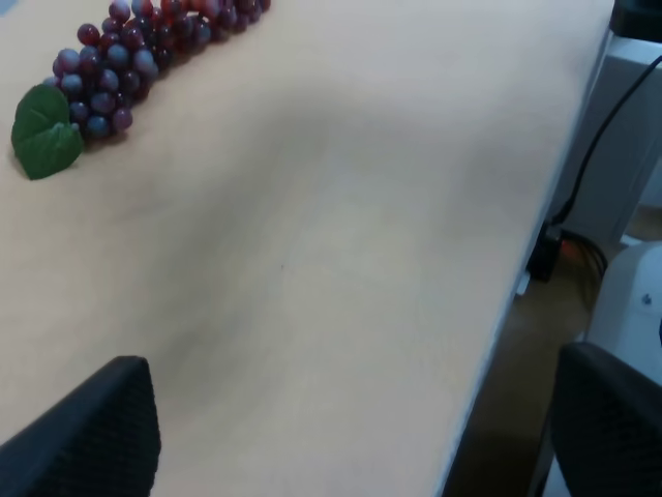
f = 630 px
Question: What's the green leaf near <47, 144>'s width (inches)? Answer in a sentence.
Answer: The width of the green leaf near <47, 144> is 1.9 inches.

